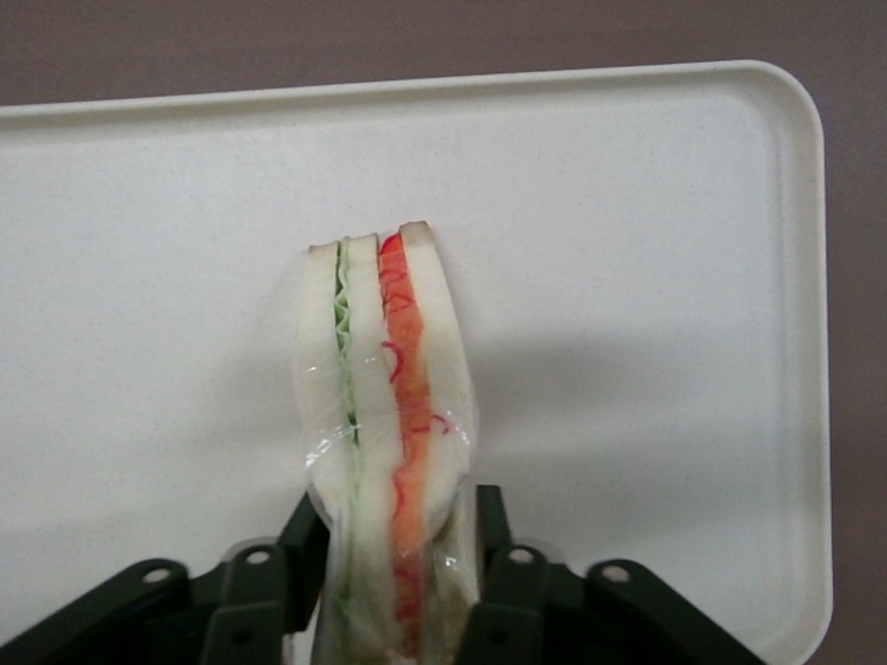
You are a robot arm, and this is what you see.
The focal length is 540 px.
> If the end effector should aim straight at the tray near (x=627, y=220), what in-plane move is needed?
[A] 8.6cm left / 9.0cm up
[B] 8.6cm right / 9.0cm up
[C] 8.6cm left / 9.0cm down
[D] 8.6cm right / 9.0cm down
B
> What is the projected distance from the fingertips to the tray near (x=627, y=220) along the approach direction?
[A] 45.3cm
[B] 24.3cm
[C] 13.0cm
[D] 7.0cm
D
